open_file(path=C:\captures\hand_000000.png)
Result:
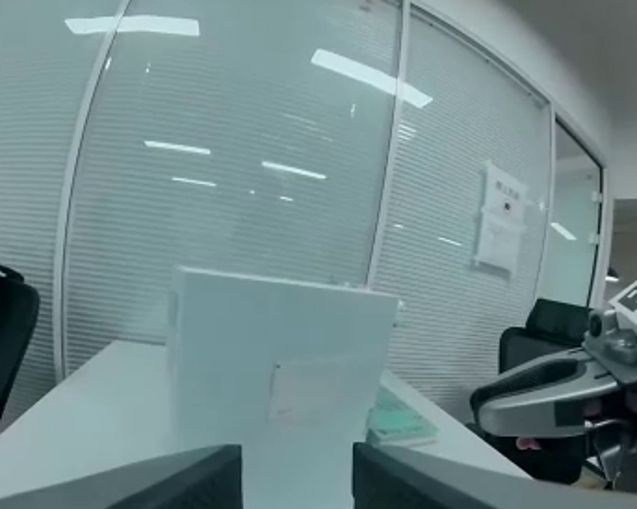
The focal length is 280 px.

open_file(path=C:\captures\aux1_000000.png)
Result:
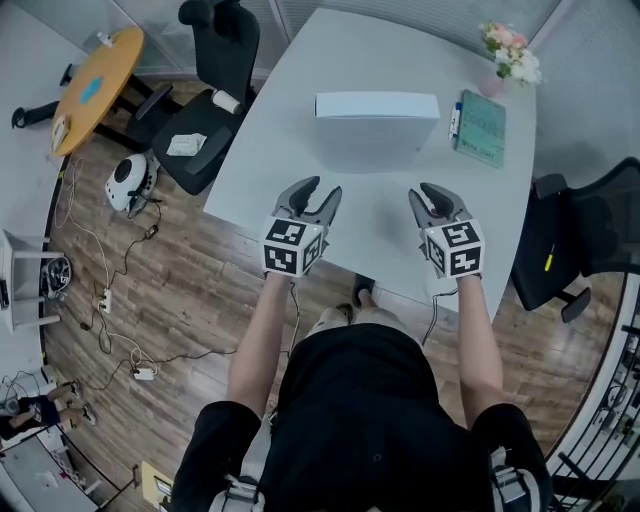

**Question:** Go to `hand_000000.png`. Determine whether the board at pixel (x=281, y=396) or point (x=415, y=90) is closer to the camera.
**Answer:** The board at pixel (x=281, y=396)

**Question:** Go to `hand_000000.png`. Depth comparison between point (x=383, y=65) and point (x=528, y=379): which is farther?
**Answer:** Point (x=383, y=65)

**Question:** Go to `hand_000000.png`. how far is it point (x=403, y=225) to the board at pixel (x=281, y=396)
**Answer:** 102.4 cm

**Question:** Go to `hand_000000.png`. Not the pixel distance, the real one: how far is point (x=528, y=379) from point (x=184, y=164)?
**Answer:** 101.6 cm

